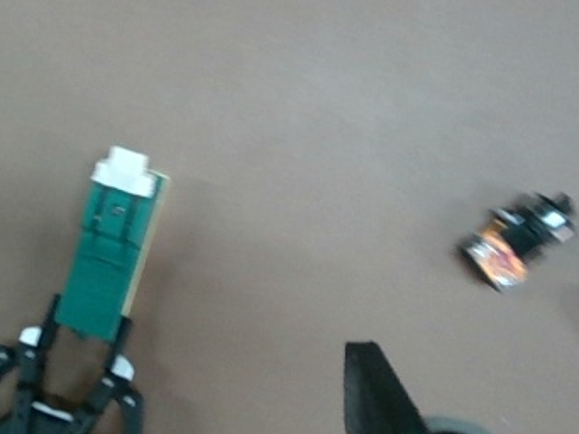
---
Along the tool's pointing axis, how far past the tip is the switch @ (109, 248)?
approximately 284 millimetres
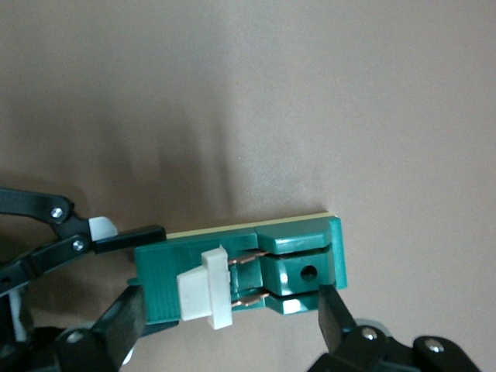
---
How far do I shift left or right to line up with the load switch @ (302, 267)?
37 millimetres to the right
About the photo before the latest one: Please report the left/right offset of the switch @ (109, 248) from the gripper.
45 millimetres to the left
